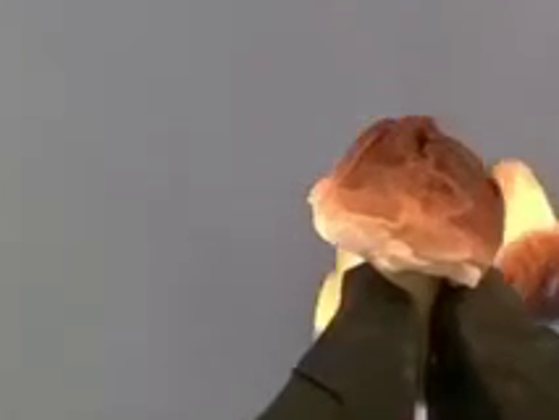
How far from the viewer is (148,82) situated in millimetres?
199

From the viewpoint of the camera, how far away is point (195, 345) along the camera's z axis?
17.5cm

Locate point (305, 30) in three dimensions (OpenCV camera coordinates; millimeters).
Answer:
(6, -43, 203)

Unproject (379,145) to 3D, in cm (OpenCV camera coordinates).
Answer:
(1.1, -0.7, 9.3)

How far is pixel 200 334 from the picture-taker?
0.577 ft

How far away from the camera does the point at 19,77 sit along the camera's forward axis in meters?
0.20

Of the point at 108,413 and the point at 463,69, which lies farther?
the point at 463,69

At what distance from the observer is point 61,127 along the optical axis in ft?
0.64

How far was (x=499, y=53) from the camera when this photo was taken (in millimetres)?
199

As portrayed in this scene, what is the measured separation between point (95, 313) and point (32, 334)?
1.3 centimetres

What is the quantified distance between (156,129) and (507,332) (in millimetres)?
125

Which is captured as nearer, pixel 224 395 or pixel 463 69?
pixel 224 395

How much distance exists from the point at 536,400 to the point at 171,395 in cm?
11.2

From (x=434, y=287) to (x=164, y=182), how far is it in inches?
4.10

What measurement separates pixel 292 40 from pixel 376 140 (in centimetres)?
11.3

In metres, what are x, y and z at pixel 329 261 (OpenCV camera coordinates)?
(0.011, 0.011, 0.181)

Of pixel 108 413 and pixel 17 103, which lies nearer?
pixel 108 413

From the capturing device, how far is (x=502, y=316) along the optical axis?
88 mm

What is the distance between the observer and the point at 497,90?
0.20 m

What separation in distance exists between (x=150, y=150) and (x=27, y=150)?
28 millimetres

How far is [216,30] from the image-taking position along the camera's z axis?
20.4 cm
